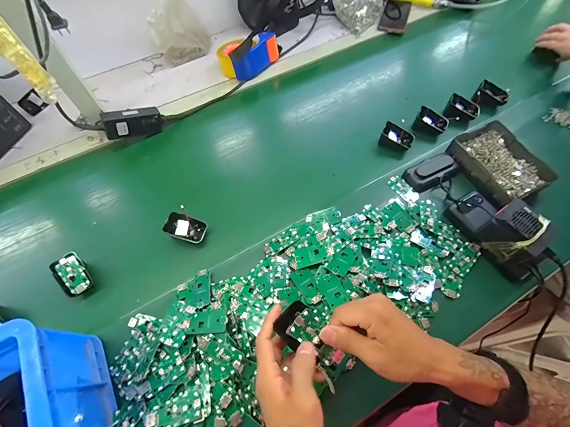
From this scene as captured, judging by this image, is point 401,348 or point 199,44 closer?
point 401,348

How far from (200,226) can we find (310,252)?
0.669 feet

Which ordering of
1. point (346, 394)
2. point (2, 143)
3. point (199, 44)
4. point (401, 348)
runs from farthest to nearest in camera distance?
point (199, 44) → point (2, 143) → point (346, 394) → point (401, 348)

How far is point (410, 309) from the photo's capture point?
439 millimetres

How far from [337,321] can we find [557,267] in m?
0.402

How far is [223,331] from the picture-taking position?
0.392 metres

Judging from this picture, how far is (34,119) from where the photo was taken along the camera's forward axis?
695mm

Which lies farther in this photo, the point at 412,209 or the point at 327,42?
the point at 327,42

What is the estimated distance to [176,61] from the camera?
31.17 inches

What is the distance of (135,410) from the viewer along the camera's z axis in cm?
36.0

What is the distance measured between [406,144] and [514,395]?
45.0cm

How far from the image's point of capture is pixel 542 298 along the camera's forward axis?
2.300ft

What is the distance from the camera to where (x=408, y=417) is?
453 millimetres

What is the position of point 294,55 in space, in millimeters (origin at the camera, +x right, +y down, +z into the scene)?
(27, -457, 816)

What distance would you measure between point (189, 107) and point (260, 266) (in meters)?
0.443

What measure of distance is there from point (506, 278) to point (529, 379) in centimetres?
20.6

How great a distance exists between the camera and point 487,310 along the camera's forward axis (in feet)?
1.479

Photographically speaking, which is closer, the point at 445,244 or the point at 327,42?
the point at 445,244

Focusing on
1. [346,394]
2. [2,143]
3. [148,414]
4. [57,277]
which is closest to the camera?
[148,414]

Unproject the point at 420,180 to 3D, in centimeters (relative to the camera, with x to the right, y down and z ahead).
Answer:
(25.7, -6.4, 53.9)

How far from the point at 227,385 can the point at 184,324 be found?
0.102 metres

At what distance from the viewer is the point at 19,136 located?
66.8cm

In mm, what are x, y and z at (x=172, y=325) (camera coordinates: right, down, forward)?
(-164, 163, 410)
